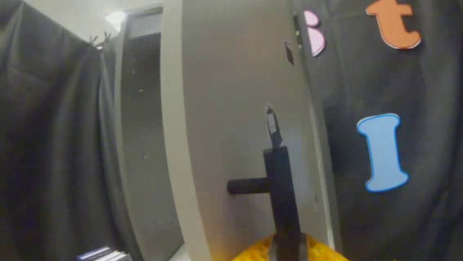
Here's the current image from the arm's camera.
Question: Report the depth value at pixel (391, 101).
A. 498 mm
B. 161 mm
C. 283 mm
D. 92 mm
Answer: A.

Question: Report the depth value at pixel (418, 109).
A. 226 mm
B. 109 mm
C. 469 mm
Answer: C.

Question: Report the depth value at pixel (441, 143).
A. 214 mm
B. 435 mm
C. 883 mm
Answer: B.

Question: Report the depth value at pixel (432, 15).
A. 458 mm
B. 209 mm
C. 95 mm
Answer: A.

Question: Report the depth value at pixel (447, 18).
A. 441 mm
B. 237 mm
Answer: A.

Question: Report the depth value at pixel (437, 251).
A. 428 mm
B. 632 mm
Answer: A.

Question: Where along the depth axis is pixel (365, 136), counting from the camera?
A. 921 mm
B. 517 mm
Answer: B.

